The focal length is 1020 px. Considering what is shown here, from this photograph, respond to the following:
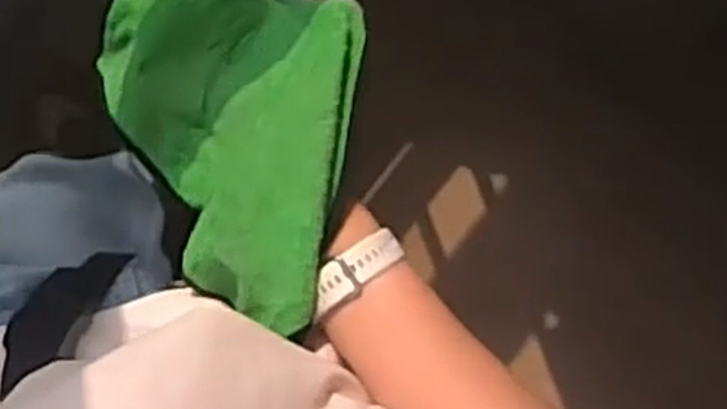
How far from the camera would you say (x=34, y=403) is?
1.534 feet

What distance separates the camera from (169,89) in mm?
623

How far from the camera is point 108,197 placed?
3.487 ft

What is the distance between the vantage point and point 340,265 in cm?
57.3

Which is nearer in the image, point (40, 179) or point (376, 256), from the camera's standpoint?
point (376, 256)

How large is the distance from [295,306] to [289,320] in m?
0.010

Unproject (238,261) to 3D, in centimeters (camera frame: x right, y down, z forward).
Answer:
(-7.1, 3.2, 57.4)

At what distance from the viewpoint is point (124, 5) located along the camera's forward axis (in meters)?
0.620

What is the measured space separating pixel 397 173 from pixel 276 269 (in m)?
1.153

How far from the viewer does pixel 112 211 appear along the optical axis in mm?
1039

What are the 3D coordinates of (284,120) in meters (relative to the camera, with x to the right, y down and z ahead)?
(-0.045, -0.048, 0.580)

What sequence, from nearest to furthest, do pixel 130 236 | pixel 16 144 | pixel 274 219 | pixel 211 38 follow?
pixel 274 219 → pixel 211 38 → pixel 130 236 → pixel 16 144

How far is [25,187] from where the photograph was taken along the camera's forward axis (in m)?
1.008

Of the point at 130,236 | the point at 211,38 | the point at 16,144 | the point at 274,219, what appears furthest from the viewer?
the point at 16,144

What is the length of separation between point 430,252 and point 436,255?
16 mm

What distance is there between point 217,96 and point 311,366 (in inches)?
7.52

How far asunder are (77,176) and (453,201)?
3.002 feet

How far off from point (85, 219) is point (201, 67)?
397mm

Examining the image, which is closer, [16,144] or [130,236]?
[130,236]

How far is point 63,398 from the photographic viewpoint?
450 mm

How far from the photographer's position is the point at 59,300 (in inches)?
25.61

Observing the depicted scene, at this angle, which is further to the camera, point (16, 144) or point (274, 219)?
point (16, 144)

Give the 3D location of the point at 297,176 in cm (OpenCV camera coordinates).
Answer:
(-3.7, -1.5, 56.7)
